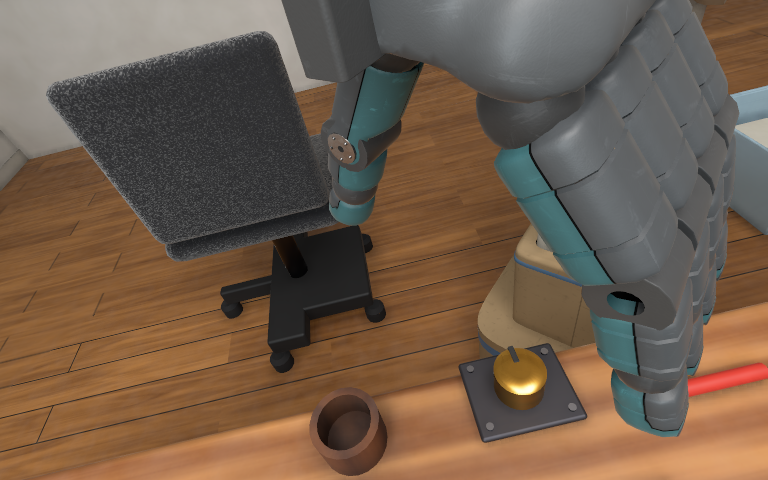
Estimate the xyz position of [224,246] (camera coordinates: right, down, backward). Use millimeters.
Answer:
(-427, 17, -1119)

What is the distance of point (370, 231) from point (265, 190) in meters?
0.845

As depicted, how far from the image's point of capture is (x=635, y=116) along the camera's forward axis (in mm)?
115

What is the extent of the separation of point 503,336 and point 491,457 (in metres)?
0.729

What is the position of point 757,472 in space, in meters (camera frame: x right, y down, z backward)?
(0.328, 0.204, -0.367)

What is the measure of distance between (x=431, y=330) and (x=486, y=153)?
104.7 centimetres

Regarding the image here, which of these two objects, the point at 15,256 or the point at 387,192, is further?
the point at 15,256

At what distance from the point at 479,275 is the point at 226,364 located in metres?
0.949

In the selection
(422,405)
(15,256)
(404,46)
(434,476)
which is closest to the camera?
(404,46)

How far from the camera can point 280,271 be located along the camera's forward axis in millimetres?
1547

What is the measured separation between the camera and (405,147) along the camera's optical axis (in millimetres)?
2240

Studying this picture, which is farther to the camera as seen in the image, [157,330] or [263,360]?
[157,330]

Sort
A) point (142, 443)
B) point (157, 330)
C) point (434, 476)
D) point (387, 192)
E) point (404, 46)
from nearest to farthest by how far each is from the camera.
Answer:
1. point (404, 46)
2. point (434, 476)
3. point (142, 443)
4. point (157, 330)
5. point (387, 192)

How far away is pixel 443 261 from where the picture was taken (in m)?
1.608

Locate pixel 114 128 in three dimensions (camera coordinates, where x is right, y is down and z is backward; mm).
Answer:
(-546, -226, -847)

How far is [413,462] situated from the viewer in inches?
16.74

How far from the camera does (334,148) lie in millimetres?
221

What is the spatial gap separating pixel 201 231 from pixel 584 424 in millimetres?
936

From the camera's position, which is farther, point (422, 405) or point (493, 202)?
point (493, 202)

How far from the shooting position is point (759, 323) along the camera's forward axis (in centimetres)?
46.1

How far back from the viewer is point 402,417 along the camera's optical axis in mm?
460

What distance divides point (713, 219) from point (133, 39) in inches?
129.92

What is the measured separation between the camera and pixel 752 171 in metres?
1.405
